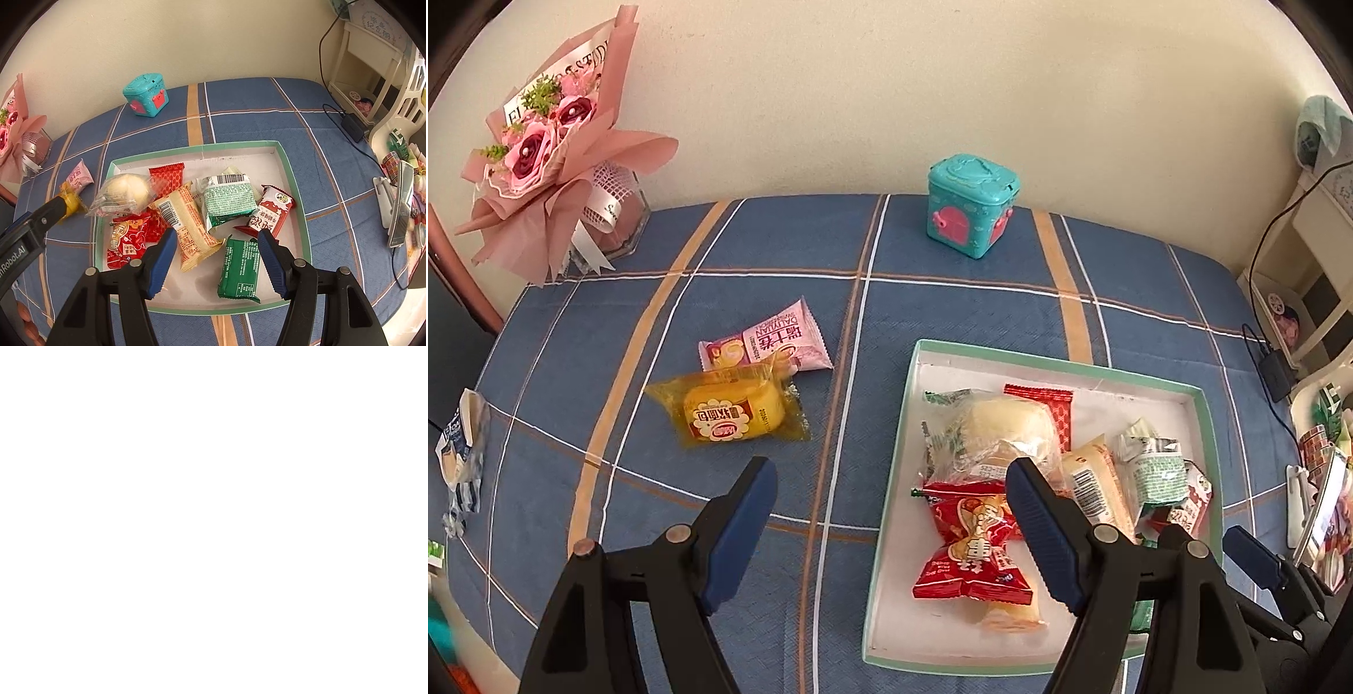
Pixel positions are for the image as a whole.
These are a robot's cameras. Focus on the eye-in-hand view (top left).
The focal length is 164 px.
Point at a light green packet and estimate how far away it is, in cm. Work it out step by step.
Pixel: (229, 198)
Edges: (203, 203), (252, 190)
Span in pixels = √((252 - 203)² + (203 - 190)²) = 51 px
Real span ≈ 6.0 cm
Distance = focal length × real span / span in pixels = 164 × 6.0 / 51 = 19.3 cm
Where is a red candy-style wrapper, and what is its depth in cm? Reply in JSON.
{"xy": [126, 244], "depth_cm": 17.4}
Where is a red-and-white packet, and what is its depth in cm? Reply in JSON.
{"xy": [272, 213], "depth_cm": 19.4}
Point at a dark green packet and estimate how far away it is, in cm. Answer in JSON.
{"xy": [240, 269], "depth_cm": 16.8}
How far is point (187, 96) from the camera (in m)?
0.354
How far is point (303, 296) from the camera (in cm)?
5.0
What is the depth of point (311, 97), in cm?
33.8
